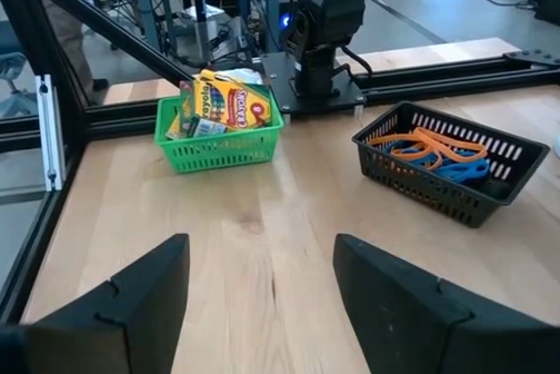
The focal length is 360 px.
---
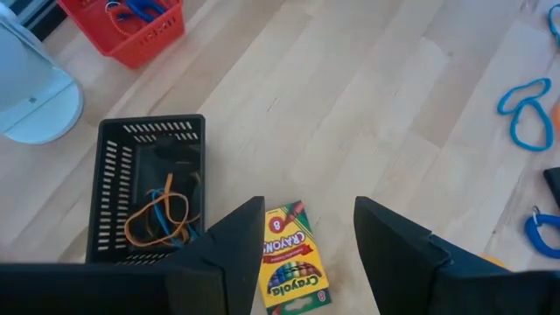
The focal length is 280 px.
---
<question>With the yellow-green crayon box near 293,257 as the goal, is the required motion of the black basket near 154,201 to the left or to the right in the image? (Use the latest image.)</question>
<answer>right</answer>
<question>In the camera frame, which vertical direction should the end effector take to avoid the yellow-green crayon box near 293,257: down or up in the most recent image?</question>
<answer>up</answer>
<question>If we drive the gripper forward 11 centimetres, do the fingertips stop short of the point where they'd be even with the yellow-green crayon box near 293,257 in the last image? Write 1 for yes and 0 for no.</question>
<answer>1</answer>
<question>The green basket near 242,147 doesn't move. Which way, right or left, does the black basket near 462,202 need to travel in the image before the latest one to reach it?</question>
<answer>left</answer>
